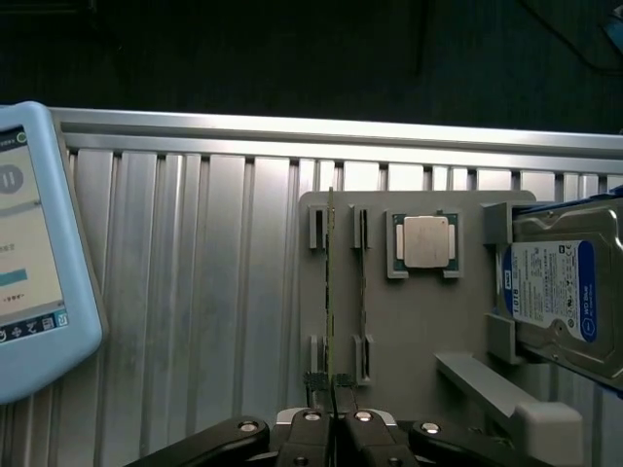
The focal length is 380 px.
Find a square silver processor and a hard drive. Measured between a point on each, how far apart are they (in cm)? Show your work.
Square silver processor: at (426, 235), depth ≈ 32.0 cm
Hard drive: at (561, 267), depth ≈ 24.3 cm
Offset across the image ≈ 6.7 cm
Depth offset = 32.0 − 24.3 = 7.7 cm
Distance = √(offset across the image² + depth offset²) = √(6.7² + 7.7²) = 10.2 cm
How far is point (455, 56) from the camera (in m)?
1.239
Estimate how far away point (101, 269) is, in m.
0.336
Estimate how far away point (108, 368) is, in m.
0.333
